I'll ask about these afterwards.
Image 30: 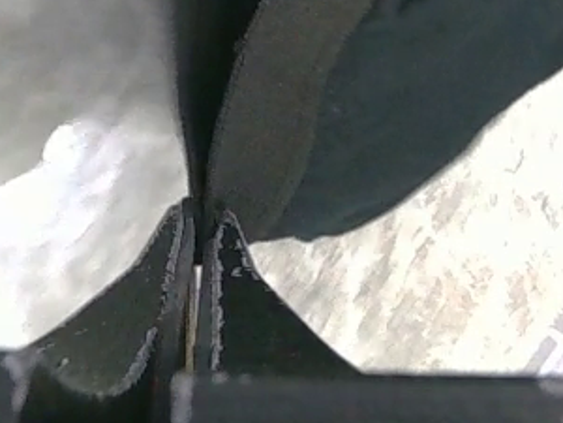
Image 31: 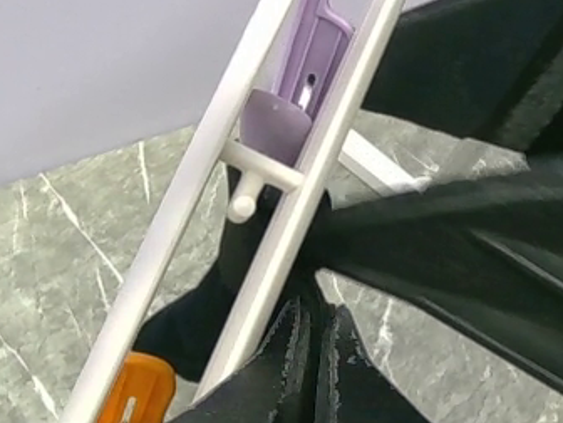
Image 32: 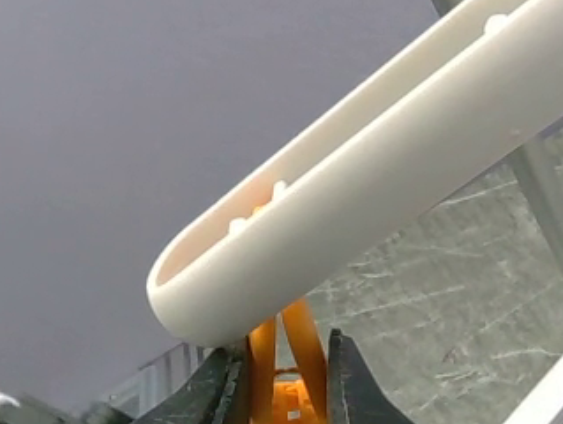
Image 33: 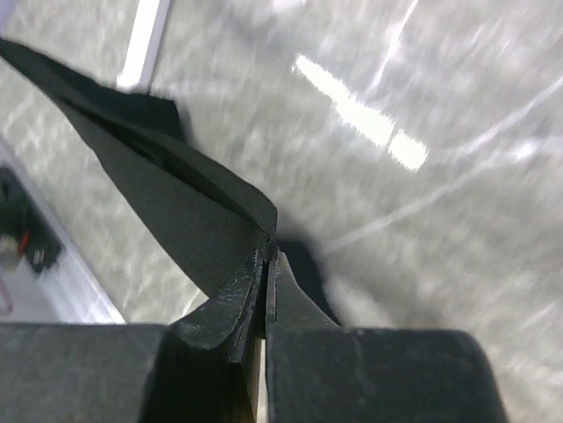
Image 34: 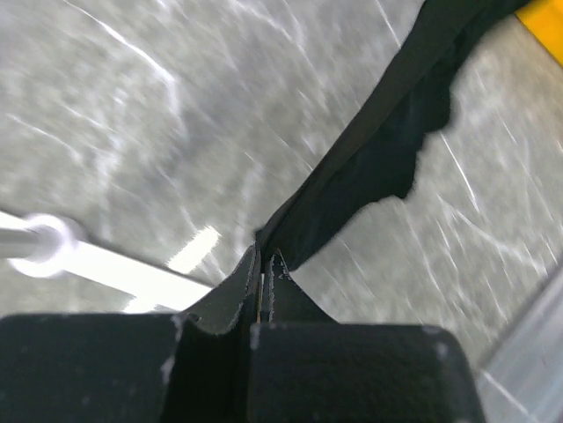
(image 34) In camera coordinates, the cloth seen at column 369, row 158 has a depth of 14.2 inches.
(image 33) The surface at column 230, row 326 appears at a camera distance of 3.0 inches.
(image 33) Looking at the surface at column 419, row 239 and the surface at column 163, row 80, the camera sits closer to the surface at column 419, row 239.
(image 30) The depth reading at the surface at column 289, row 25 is 7.6 inches.
